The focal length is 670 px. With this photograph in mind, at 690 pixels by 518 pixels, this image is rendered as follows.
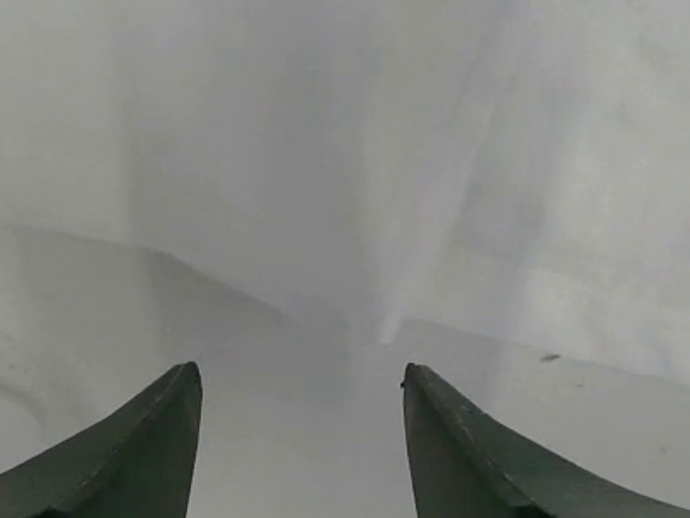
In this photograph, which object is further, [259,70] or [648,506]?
[259,70]

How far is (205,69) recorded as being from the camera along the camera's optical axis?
0.159 m

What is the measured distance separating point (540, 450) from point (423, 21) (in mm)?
91

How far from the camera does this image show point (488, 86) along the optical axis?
15.1cm

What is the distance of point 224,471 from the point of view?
24.6 centimetres

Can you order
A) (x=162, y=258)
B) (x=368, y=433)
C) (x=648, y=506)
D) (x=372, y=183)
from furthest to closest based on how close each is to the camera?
(x=368, y=433) → (x=162, y=258) → (x=372, y=183) → (x=648, y=506)

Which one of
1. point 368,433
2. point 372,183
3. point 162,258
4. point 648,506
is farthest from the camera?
point 368,433

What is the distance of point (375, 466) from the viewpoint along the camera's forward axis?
0.231 m

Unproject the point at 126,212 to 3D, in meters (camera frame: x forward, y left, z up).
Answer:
(0.187, 0.062, 0.013)

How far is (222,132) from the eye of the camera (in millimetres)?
168

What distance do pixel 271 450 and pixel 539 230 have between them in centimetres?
12.4

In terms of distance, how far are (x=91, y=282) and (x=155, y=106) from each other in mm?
66

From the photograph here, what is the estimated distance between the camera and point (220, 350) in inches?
8.32

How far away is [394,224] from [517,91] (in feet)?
0.146

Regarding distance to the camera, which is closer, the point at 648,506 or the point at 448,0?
the point at 648,506

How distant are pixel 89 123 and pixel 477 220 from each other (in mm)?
102

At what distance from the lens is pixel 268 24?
15.1 centimetres

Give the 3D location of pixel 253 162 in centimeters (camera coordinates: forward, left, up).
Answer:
(17.1, 2.4, 2.4)

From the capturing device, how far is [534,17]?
0.141 m

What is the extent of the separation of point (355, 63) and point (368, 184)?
0.099 feet

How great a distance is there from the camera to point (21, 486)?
80 mm

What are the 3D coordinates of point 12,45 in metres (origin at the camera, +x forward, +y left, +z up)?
(0.162, 0.081, 0.052)

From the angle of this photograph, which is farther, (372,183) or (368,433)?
(368,433)
